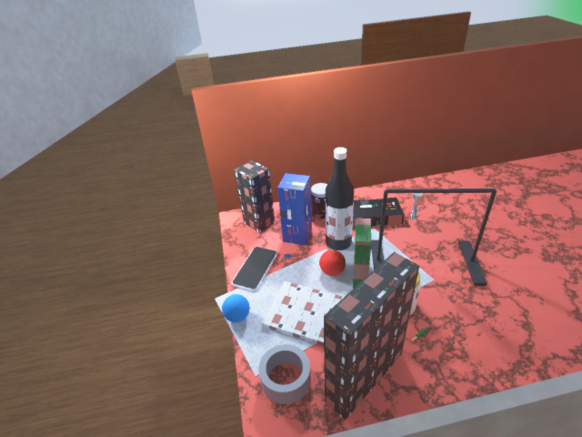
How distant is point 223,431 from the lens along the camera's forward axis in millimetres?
1377

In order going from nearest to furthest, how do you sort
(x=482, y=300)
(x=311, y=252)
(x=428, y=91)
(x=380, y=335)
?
1. (x=380, y=335)
2. (x=482, y=300)
3. (x=311, y=252)
4. (x=428, y=91)

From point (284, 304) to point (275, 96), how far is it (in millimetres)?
665

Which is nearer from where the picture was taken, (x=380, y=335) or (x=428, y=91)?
(x=380, y=335)

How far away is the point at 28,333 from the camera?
176.0 cm

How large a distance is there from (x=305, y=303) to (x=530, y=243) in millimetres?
664

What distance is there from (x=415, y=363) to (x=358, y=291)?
31.1 centimetres

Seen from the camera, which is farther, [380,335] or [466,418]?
[380,335]

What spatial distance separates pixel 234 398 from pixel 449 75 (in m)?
1.390

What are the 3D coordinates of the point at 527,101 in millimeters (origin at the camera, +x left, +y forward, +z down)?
(-884, 1461, -436)

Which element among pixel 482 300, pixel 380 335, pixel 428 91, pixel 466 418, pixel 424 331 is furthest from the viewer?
pixel 428 91

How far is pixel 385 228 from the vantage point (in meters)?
1.184

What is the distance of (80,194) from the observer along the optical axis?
8.628ft

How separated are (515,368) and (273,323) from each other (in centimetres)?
52.3

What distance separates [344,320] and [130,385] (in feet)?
4.184

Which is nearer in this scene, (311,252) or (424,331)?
(424,331)

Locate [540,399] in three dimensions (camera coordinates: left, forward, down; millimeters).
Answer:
(-295, 463, 213)

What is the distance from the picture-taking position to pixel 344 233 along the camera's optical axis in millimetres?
1081

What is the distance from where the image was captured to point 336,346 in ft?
2.069

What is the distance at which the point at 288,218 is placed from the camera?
3.606ft

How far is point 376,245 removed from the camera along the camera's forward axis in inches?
43.66

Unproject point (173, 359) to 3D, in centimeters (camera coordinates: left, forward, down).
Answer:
(48.6, 161.4, 58.0)

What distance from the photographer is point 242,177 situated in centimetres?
111.1
